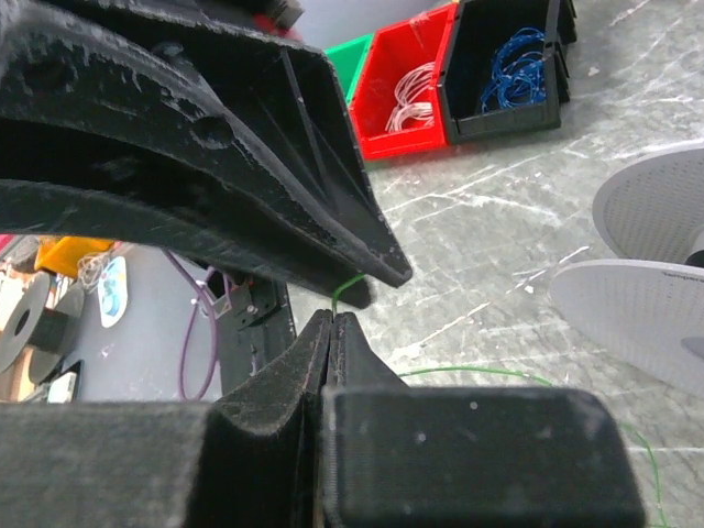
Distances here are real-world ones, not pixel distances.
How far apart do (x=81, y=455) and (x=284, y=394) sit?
5.3 centimetres

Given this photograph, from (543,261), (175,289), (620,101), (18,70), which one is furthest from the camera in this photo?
(175,289)

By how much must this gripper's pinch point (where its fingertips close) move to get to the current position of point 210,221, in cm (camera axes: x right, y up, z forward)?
(-3.3, 2.9, -2.0)

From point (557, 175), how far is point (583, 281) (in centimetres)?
25.6

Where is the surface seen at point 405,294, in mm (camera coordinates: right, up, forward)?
(57, -32, 510)

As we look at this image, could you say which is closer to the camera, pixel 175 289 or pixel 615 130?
pixel 615 130

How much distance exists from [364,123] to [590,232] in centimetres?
30.2

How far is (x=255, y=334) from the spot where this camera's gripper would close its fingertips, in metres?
0.477

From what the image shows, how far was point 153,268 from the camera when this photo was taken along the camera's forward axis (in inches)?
33.10

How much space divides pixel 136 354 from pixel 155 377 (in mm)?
79

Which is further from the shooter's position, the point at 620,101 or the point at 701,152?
the point at 620,101

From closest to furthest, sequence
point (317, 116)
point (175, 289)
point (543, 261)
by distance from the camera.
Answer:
point (317, 116) → point (543, 261) → point (175, 289)

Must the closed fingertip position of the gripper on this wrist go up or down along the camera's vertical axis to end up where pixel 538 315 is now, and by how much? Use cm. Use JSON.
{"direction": "down", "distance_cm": 2.7}

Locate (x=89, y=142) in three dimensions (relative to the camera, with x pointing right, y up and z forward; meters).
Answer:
(-0.062, 0.029, 0.113)

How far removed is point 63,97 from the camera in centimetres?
8.8

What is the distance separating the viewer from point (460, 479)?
30 mm

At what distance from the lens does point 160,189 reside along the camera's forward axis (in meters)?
0.122

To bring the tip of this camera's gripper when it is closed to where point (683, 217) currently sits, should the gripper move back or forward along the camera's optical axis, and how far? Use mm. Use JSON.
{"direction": "forward", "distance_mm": 112}

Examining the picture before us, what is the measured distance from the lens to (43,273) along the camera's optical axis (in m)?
0.952

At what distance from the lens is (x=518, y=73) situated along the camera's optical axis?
541mm

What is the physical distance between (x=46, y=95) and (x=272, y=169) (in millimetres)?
50

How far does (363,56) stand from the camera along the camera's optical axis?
0.630 m

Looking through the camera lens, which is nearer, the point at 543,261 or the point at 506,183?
the point at 543,261

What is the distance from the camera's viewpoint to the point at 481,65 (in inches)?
22.50

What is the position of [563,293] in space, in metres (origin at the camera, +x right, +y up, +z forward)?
(0.124, -0.017, 0.279)

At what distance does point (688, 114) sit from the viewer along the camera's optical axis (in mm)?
424

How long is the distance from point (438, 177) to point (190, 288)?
42.2 cm
